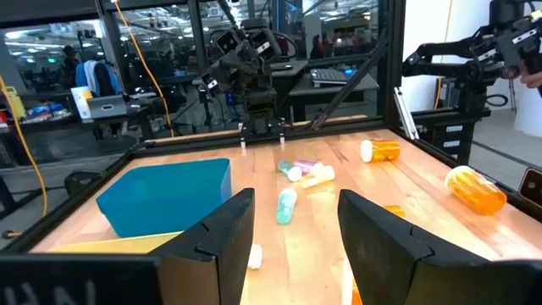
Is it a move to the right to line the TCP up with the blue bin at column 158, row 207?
No.
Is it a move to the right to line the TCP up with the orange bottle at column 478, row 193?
Yes.
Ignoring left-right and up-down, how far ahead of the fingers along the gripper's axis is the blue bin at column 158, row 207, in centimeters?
25.4
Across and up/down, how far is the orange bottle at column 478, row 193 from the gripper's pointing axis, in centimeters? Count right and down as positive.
(28.2, 12.8)
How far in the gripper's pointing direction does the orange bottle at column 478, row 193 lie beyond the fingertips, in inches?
9.8
